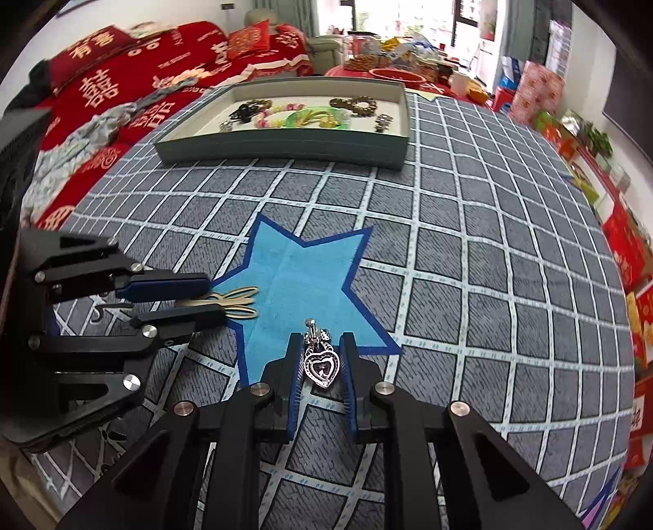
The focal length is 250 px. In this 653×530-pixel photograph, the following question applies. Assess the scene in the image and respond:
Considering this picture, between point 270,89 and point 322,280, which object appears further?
point 270,89

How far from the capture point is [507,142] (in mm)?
252

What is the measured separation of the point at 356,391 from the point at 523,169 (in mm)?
327

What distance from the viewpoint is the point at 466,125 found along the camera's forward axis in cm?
27.1

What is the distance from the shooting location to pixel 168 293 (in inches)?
5.13

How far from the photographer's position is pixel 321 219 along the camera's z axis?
178 mm

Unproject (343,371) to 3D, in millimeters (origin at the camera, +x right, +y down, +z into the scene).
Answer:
(11, 42, 109)

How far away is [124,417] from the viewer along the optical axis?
107 mm

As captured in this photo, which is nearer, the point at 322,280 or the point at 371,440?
the point at 371,440

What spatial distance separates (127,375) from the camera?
0.246 ft

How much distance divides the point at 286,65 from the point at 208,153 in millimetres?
1866

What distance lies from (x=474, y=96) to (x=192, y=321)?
111.8 centimetres

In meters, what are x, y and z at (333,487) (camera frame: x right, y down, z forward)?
(0.007, 0.102, 0.091)

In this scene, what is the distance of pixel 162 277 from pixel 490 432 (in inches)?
6.48

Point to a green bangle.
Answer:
(314, 116)

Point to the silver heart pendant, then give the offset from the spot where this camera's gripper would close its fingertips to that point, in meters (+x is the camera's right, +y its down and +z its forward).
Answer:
(322, 367), offset (0.000, 0.009, -0.006)

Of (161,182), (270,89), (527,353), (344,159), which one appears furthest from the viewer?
(270,89)

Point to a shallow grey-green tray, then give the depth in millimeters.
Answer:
(285, 149), 214 millimeters

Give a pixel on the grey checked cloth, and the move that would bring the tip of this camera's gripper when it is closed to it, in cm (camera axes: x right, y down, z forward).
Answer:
(469, 265), offset (10.2, -4.6, 2.1)

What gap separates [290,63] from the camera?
4.624 ft

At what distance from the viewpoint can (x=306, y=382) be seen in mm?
121
